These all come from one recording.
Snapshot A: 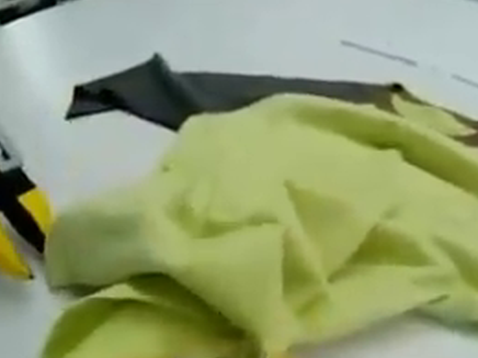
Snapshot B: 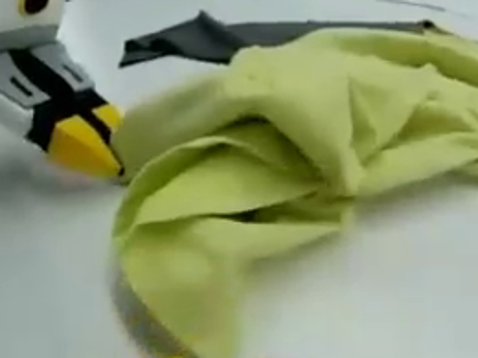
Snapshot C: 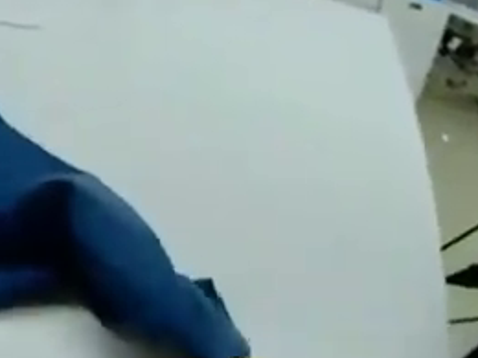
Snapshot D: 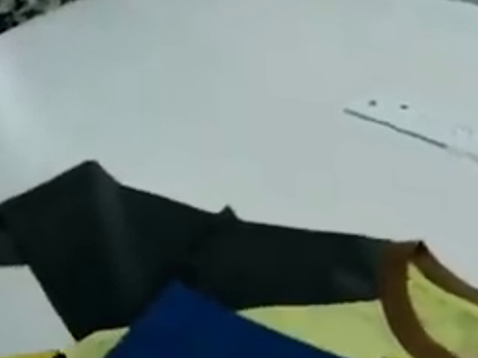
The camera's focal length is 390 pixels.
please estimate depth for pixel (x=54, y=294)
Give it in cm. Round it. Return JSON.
{"result_cm": 25}
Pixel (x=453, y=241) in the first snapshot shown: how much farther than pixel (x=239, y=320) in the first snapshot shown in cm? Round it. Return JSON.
{"result_cm": 5}
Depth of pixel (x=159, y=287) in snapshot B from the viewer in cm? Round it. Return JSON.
{"result_cm": 14}
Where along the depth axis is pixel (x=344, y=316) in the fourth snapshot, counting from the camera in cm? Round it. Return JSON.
{"result_cm": 21}
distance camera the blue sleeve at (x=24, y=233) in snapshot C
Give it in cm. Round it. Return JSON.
{"result_cm": 15}
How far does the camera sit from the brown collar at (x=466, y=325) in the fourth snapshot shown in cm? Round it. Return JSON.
{"result_cm": 19}
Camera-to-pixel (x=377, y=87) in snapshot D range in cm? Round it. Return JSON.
{"result_cm": 43}
